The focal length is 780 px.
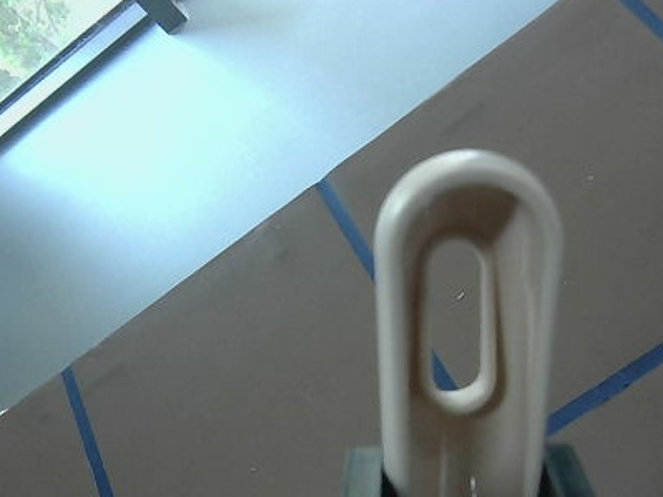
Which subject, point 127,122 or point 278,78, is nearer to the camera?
point 278,78

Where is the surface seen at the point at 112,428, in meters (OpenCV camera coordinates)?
(-0.152, 0.125, 0.552)

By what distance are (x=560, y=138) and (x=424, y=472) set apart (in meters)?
0.379

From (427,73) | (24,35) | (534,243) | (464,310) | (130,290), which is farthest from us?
(24,35)

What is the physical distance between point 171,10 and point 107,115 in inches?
13.02

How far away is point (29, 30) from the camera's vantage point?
7.352 ft

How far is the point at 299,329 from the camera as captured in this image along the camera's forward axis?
514mm

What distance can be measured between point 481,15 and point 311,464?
4.718ft

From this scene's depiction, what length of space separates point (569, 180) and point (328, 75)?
1.440 meters

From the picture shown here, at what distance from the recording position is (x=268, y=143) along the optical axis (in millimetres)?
1855

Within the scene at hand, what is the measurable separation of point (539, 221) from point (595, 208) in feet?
1.155

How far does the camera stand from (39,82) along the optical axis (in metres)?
2.330

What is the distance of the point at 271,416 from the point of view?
1.635 feet

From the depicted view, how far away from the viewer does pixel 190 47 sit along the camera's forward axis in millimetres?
2121

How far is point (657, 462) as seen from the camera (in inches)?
15.06

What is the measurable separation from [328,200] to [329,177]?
0.019 metres

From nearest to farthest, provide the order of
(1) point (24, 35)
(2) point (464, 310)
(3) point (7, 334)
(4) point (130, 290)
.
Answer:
(2) point (464, 310) → (4) point (130, 290) → (3) point (7, 334) → (1) point (24, 35)

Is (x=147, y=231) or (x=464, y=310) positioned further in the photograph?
(x=147, y=231)

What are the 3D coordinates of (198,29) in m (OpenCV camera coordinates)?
(-0.347, -0.577, 2.134)

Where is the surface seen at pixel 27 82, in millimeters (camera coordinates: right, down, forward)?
(-863, -472, 2345)

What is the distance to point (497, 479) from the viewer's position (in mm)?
140

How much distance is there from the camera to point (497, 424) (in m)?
0.139

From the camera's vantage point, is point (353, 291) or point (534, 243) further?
point (353, 291)
